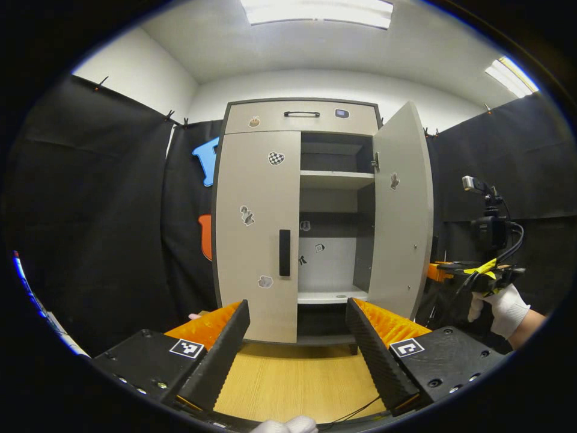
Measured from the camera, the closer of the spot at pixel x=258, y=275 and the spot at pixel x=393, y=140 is the spot at pixel x=393, y=140.
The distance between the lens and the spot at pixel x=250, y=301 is 49.0 centimetres.
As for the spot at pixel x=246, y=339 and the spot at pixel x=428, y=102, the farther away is the spot at pixel x=428, y=102.
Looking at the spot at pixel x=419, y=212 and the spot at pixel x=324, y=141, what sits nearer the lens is the spot at pixel x=419, y=212.
